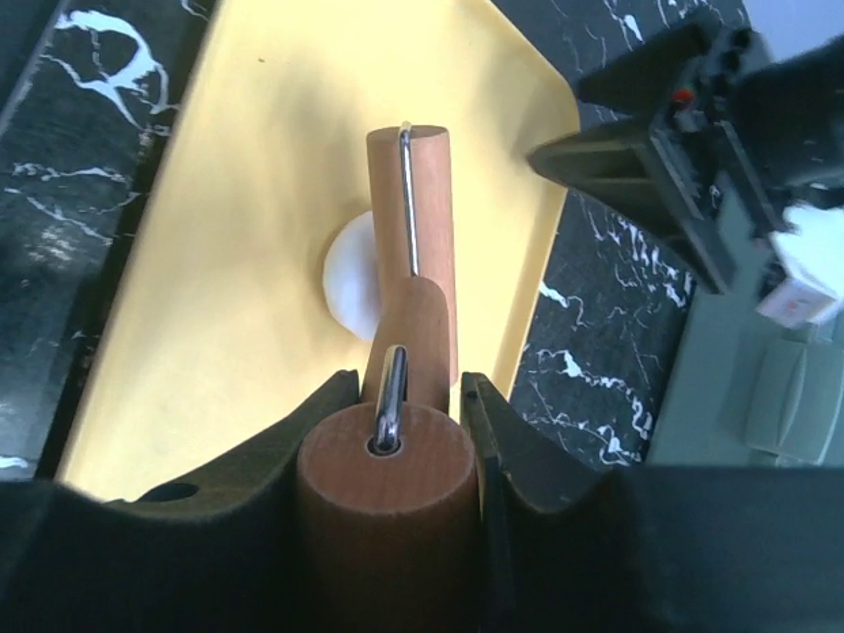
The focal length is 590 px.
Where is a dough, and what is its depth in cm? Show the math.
Position in the image: (349, 260)
Edges: (345, 225), (356, 336)
Size in pixels = √((356 - 345)² + (336 - 225)²) = 112 px
True size ≈ 4.8 cm
Distance = focal length · true size / size in pixels = 590 · 4.8 / 112 = 25.3 cm
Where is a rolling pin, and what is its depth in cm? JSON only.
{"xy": [386, 462], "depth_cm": 8.5}
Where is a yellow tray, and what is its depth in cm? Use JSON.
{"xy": [333, 59], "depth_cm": 24.3}
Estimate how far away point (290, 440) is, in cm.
9.6
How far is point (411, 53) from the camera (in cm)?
27.2
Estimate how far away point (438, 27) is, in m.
0.281
